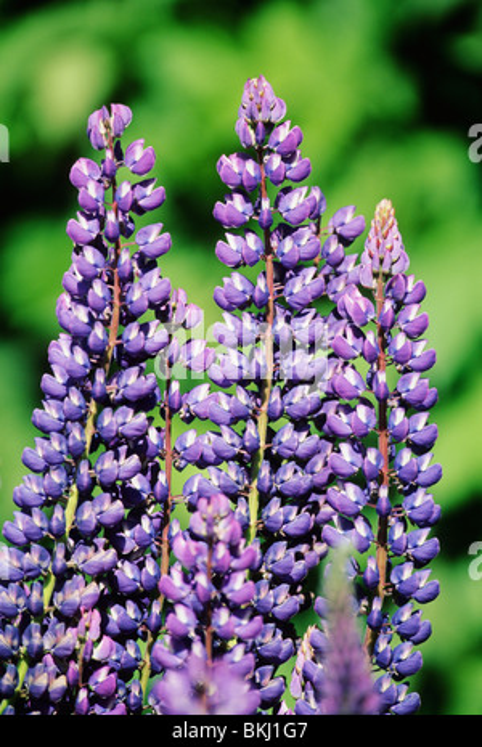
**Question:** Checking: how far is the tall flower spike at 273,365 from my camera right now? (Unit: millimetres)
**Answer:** Looks like 652mm.

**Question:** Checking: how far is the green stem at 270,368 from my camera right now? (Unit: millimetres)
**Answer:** Looks like 645mm.

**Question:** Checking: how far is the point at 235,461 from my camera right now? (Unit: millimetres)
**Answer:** Looks like 654mm.

